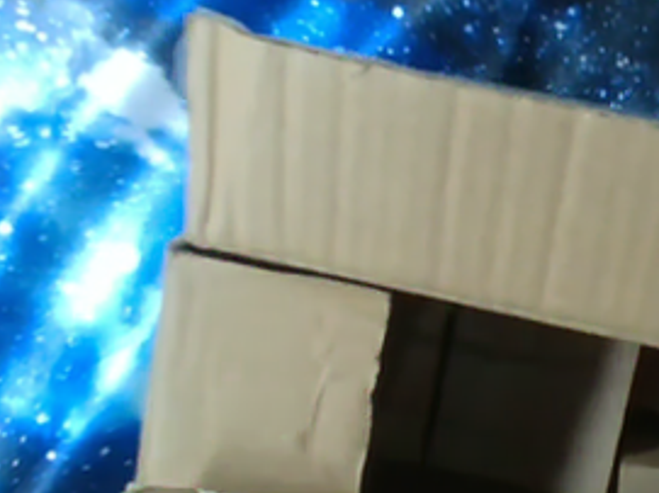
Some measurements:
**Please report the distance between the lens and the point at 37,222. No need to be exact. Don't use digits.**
forty-four centimetres

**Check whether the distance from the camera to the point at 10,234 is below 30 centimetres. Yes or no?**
no

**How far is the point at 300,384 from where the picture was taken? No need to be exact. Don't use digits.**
twenty-seven centimetres

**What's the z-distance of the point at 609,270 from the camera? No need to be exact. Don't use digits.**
twenty-four centimetres

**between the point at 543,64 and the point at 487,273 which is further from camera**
the point at 543,64

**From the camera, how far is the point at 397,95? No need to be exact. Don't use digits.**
twenty-four centimetres

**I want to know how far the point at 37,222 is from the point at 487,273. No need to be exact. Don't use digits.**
twenty-four centimetres

